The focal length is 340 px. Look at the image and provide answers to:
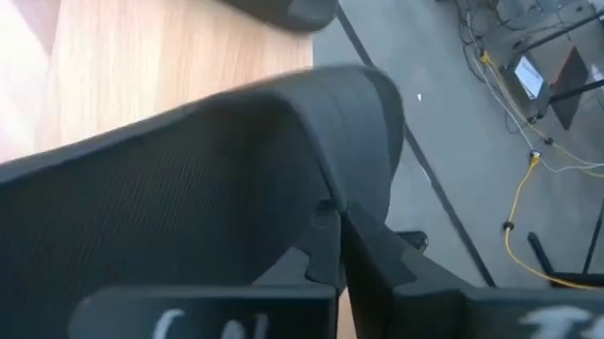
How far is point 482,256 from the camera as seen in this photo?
2083 millimetres

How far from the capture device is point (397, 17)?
2190 mm

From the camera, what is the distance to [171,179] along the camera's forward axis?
0.539 feet

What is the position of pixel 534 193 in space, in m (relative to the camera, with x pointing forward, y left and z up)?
(2.613, -1.838, -0.192)

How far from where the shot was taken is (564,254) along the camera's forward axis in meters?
2.66

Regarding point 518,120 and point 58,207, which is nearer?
point 58,207

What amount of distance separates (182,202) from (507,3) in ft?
10.83

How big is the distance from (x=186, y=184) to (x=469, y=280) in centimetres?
218.2

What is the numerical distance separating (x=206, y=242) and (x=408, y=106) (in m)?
2.03

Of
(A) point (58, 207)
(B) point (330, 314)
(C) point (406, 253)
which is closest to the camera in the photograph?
(B) point (330, 314)

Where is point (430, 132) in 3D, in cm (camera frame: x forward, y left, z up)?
(209.2, -80.6, 23.0)

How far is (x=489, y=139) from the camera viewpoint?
8.040ft

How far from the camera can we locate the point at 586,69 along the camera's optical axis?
363.8 centimetres

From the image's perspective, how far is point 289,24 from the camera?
312 millimetres

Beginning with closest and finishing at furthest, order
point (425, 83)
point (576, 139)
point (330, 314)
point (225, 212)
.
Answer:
point (330, 314)
point (225, 212)
point (425, 83)
point (576, 139)

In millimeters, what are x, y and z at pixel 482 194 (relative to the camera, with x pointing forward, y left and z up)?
(2237, -1214, -170)

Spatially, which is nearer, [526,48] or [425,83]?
[425,83]

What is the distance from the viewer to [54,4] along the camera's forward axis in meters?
0.35

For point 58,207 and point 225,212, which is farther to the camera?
point 225,212

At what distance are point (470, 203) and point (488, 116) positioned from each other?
801 mm

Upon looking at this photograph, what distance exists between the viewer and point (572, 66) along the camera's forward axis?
11.149 feet

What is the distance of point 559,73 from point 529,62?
0.63 metres

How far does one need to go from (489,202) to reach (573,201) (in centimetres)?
138.7
